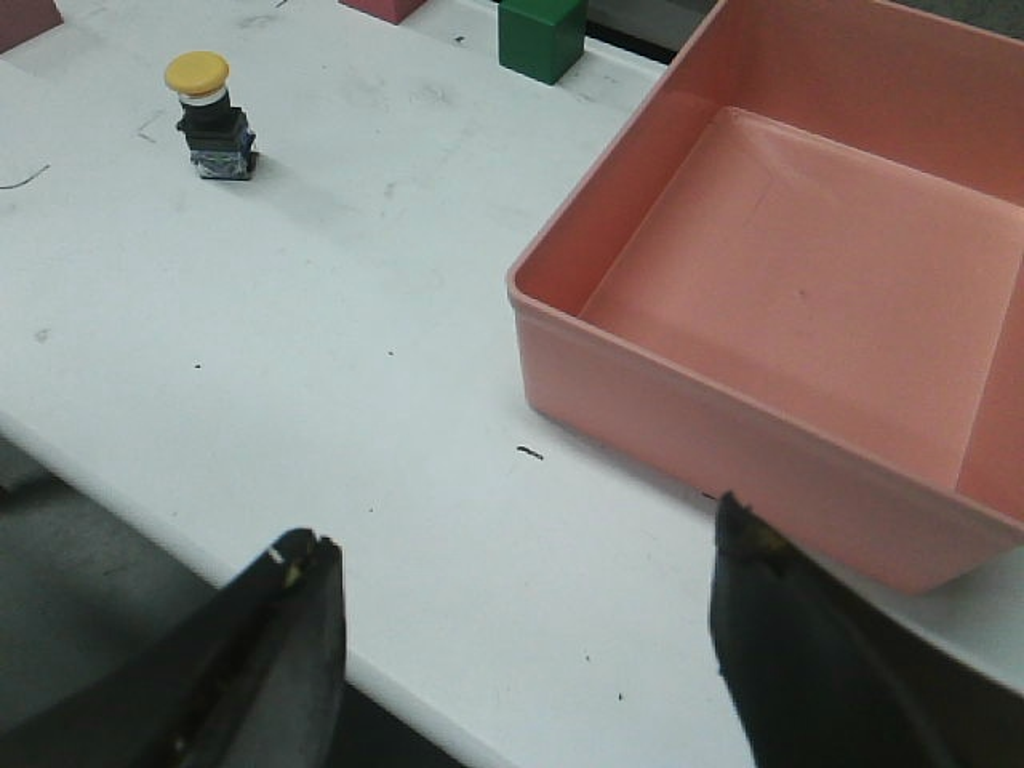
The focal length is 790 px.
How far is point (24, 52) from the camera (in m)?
0.607
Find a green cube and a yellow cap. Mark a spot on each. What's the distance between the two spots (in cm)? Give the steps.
Green cube: at (541, 32), depth ≈ 56.2 cm
Yellow cap: at (197, 72), depth ≈ 47.3 cm
Offset in the image plane ≈ 21.8 cm
Depth offset = 56.2 - 47.3 = 8.9 cm
Distance = √(offset in the image plane² + depth offset²) = √(21.8² + 8.9²) = 23.5 cm
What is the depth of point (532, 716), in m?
0.344
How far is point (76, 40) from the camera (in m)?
0.616
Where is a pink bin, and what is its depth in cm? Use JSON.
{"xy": [770, 303], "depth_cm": 47.1}
